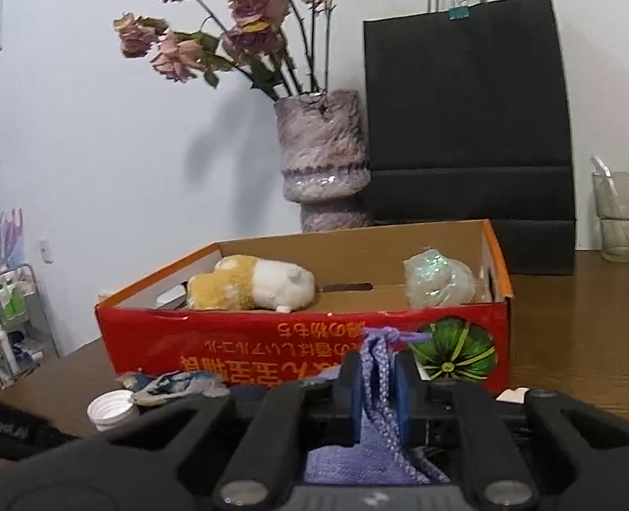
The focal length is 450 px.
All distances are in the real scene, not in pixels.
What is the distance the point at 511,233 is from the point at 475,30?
0.244 metres

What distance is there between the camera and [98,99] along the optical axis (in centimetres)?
104.3

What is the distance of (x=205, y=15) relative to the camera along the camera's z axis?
0.780m

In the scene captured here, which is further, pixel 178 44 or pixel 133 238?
pixel 133 238

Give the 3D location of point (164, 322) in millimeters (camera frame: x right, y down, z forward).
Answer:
(-114, 50, 325)

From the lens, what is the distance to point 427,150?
521 mm

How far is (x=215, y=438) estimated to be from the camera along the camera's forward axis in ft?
0.251

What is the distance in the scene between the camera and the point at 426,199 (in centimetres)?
53.6

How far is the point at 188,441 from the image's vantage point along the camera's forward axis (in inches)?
2.75

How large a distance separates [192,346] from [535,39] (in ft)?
1.484

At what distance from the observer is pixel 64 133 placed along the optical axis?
3.883 ft

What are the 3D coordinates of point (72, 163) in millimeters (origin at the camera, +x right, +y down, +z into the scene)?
(-730, -267, 1188)

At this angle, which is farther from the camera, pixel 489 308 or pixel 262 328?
pixel 262 328

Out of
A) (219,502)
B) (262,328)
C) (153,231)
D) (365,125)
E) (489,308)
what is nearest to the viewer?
(219,502)

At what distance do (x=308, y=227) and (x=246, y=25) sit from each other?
292mm

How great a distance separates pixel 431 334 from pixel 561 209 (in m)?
0.287

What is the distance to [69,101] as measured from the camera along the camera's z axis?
1.132 metres

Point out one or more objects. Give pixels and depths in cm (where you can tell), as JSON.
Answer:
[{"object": "purple knit pouch", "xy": [371, 460]}, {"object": "red cardboard box", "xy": [305, 345], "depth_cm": 29.0}]
